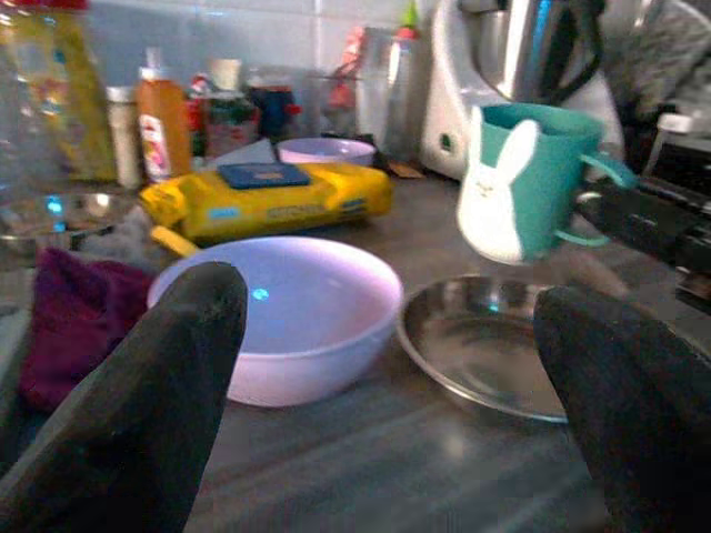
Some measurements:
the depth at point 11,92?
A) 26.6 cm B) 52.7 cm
B) 52.7 cm
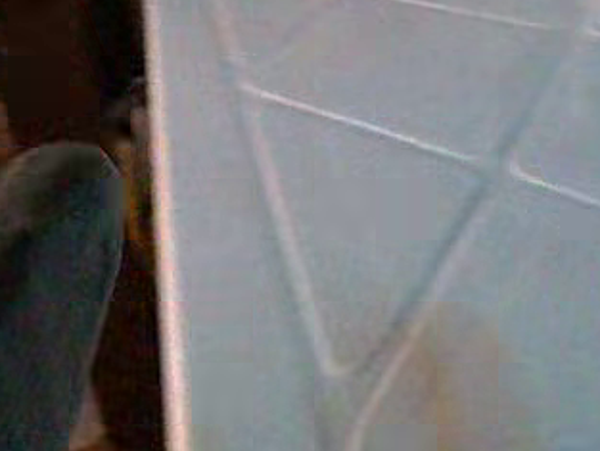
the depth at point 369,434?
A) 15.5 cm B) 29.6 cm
A) 15.5 cm
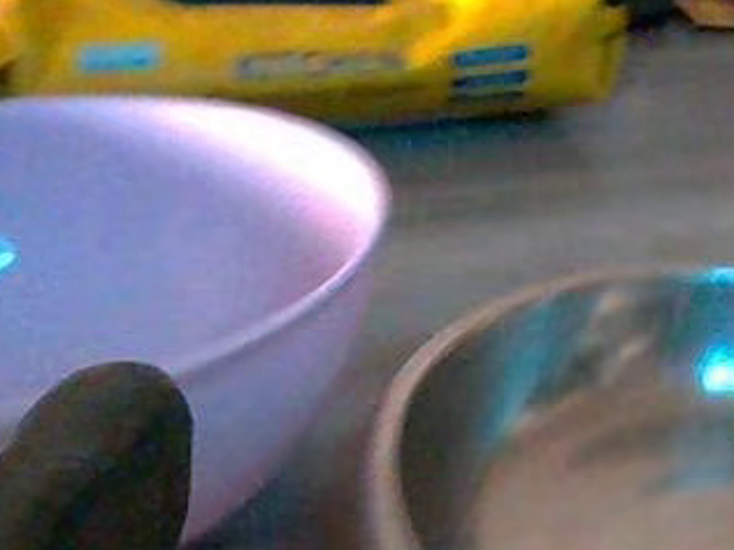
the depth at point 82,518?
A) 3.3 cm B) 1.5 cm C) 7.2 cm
C) 7.2 cm
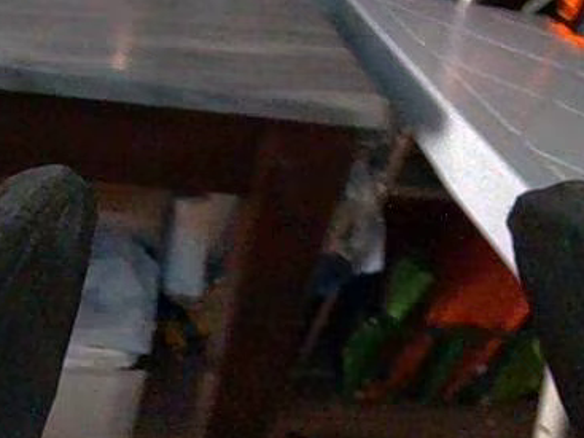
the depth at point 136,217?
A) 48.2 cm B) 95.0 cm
B) 95.0 cm
